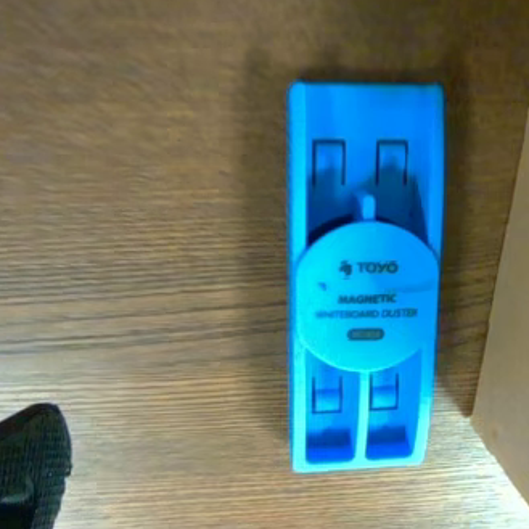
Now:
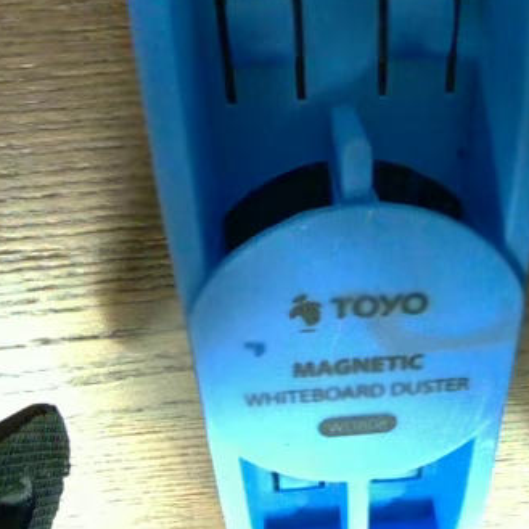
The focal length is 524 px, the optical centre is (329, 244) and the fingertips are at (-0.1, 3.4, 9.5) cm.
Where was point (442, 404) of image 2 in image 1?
[405, 324]
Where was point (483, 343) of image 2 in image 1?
[423, 290]
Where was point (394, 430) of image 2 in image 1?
[383, 338]
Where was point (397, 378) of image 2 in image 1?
[385, 307]
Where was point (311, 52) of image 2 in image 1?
[348, 167]
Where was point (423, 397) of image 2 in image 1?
[396, 319]
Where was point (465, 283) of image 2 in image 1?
[413, 259]
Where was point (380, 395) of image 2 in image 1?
[376, 316]
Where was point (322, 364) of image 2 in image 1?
[351, 297]
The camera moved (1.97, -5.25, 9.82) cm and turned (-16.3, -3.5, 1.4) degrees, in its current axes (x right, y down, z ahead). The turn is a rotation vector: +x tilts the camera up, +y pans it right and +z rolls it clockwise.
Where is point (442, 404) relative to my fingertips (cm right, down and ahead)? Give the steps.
Same point in image 1: (405, 324)
Lens distortion: small
Corrected for the turn = (405, 324) rotated by (16.3, 3.5, -1.4) degrees = (438, 172)
Parallax in y = 172 − 404 = -232 px
Pixels from centre = 172 − 244 = -72 px
Depth = (focal length × move down − pixels from centre × move ahead) ÷ parallax = (524 × (-5.25) − (-72) × 9.82) ÷ (-232) = (-2751 − (-707.04)) ÷ (-232) = -2043.96 ÷ (-232) = 8.8 cm
Right of the camera = (x − centre x) × depth ÷ focal length = (442 − 329) × 8.8 ÷ 524 = 1.9 cm
Down from the camera = (y − centre y) × depth ÷ focal length = (404 − 244) × 8.8 ÷ 524 = 2.7 cm
From the fingertips = (right, down, depth) − fingertips = (1.9, 2.7, 8.8) − (-0.1, 3.4, 9.5) = (2.0, -0.7, -0.7) cm
Would closing now pinch that exact spot? yes
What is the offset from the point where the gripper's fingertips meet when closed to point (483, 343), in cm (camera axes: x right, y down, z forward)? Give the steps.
Same point in image 1: (423, 290)
Lens distortion: small
Corrected for the turn = (423, 290) rotated by (16.3, 3.5, -1.4) degrees = (458, 136)
Parallax in y = 136 − 343 = -207 px
Pixels from centre = 136 − 244 = -108 px
Depth = (focal length × move down − pixels from centre × move ahead) ÷ parallax = (524 × (-5.25) − (-108) × 9.82) ÷ (-207) = (-2751 − (-1060.56)) ÷ (-207) = -1690.44 ÷ (-207) = 8.2 cm
Right of the camera = (x − centre x) × depth ÷ focal length = (483 − 329) × 8.2 ÷ 524 = 2.4 cm
Down from the camera = (y − centre y) × depth ÷ focal length = (343 − 244) × 8.2 ÷ 524 = 1.5 cm
From the fingertips = (right, down, depth) − fingertips = (2.4, 1.5, 8.2) − (-0.1, 3.4, 9.5) = (2.5, -1.9, -1.3) cm
Would closing now pinch that exact spot? no
